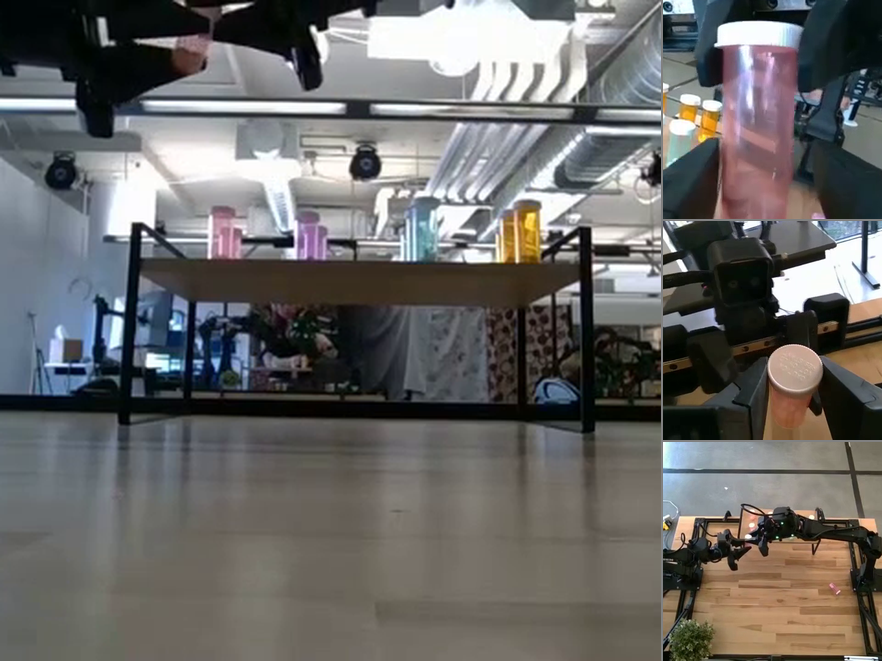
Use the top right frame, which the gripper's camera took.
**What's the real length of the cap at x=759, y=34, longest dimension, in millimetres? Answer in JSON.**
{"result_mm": 28}

